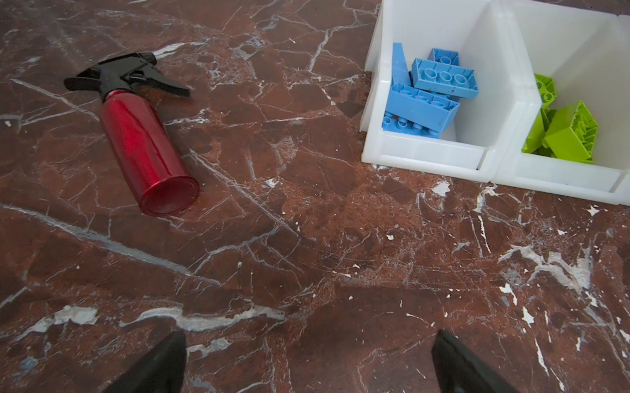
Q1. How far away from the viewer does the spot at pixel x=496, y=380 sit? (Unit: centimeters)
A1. 6.8 cm

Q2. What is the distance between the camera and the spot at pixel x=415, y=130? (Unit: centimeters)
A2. 25.9 cm

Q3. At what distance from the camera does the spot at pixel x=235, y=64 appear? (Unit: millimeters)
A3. 316 mm

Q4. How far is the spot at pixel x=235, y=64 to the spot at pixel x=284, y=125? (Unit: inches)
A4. 4.3 in

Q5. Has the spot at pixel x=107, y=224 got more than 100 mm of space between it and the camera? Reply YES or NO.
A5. YES

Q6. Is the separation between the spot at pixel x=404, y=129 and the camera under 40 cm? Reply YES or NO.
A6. YES

